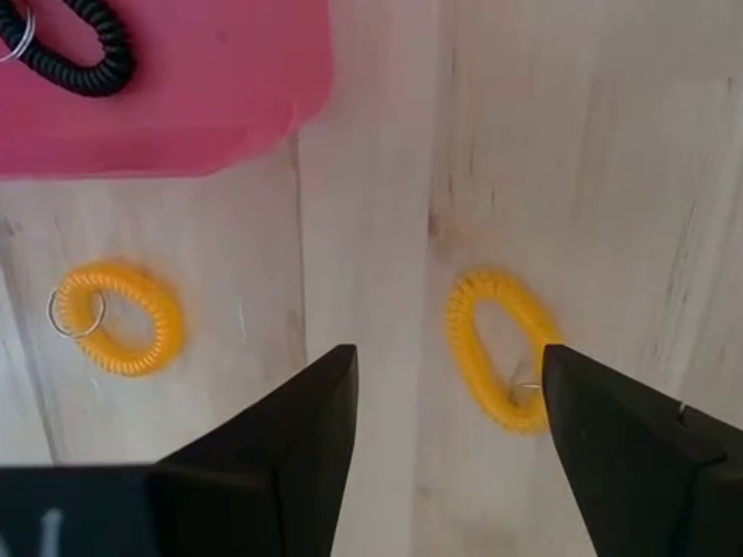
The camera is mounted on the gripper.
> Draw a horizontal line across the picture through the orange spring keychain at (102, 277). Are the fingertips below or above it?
Below.
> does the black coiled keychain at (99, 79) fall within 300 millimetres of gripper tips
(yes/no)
Yes.
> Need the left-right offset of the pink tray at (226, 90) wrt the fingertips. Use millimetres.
Left 73 millimetres.
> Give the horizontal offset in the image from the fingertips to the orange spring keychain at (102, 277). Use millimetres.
Left 134 millimetres.
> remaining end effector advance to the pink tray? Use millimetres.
Approximately 88 millimetres.
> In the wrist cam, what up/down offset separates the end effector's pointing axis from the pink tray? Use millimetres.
Up 59 millimetres.
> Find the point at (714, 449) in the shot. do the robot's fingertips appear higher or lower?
Higher.
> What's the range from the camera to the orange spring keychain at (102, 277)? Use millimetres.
Approximately 200 millimetres.
